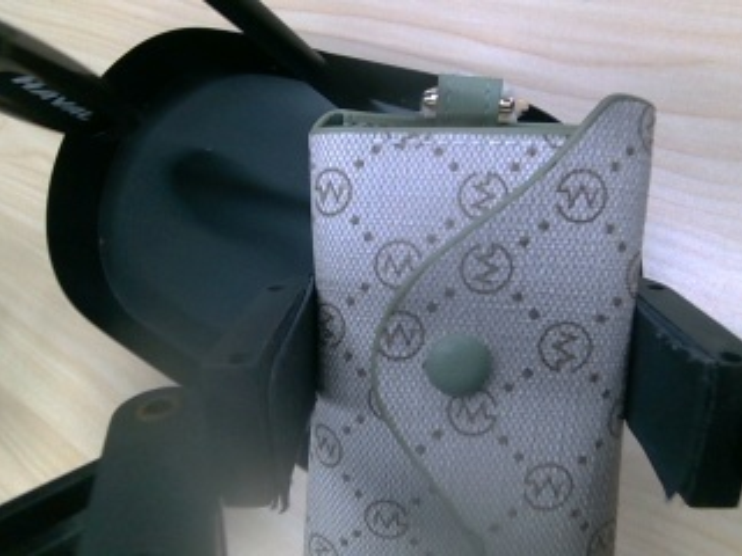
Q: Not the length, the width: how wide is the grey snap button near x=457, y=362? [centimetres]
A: That'd be about 1.0 cm.
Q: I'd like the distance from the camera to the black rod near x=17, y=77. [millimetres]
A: Its depth is about 203 mm.
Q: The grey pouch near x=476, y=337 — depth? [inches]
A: 3.1 in or so.
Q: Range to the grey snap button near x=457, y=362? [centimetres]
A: Somewhere near 7.8 cm.
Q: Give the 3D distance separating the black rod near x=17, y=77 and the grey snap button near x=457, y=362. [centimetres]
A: My estimate is 23.0 cm.
